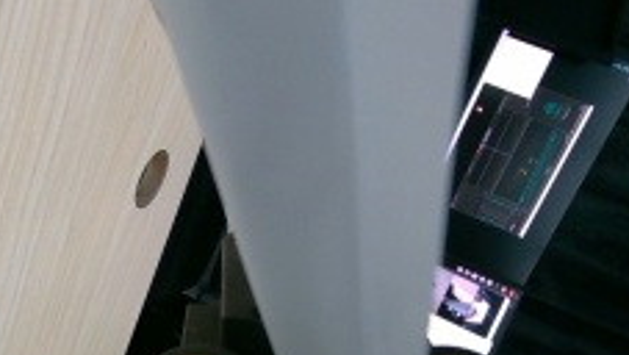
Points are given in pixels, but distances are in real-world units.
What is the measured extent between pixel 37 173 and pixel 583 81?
1.171 metres

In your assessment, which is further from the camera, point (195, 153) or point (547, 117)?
point (547, 117)

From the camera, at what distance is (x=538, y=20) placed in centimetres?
125.2

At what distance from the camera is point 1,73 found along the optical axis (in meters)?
0.249

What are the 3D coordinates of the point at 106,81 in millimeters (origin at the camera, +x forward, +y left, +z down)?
(336, 118, -54)

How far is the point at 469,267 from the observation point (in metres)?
1.340

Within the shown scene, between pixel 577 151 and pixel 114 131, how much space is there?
1122mm

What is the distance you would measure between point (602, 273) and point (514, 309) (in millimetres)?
422

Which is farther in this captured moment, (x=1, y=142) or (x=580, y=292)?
(x=580, y=292)

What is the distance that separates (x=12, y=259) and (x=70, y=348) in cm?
14.8

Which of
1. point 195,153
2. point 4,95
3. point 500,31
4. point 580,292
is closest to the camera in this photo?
point 4,95

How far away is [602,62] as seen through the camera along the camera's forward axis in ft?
4.099

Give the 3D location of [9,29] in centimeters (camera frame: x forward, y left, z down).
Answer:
(24.4, 12.8, -6.2)

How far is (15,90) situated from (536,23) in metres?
1.164

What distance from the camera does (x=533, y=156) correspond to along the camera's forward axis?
1.290 m

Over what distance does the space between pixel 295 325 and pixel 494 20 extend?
4.184 feet

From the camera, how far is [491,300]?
4.432ft

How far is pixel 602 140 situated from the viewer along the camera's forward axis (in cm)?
127.8

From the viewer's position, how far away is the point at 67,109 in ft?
1.013

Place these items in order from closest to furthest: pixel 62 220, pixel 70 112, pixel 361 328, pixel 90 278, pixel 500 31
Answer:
pixel 361 328 < pixel 70 112 < pixel 62 220 < pixel 90 278 < pixel 500 31

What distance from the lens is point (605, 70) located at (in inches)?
49.19

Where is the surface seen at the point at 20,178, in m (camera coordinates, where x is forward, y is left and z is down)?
(0.289, 0.148, 0.000)

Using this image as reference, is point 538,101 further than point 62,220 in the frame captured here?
Yes
